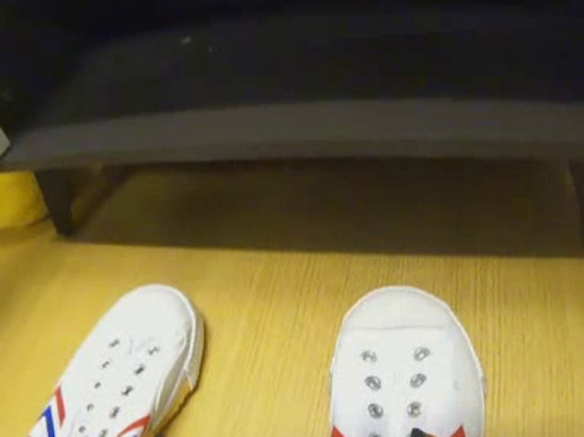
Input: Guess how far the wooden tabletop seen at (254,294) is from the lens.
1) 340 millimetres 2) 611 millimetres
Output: 1
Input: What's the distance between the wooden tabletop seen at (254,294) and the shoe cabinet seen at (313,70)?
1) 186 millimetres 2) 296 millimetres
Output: 1
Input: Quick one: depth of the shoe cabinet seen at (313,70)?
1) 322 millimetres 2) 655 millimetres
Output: 1
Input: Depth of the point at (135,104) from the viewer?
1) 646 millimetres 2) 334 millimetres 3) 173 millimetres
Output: 2
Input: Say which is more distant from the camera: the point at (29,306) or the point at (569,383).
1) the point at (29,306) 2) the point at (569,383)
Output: 1
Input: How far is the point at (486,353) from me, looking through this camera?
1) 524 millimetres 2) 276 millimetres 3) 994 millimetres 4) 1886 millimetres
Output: 2
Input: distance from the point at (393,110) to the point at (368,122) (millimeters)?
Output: 19 millimetres
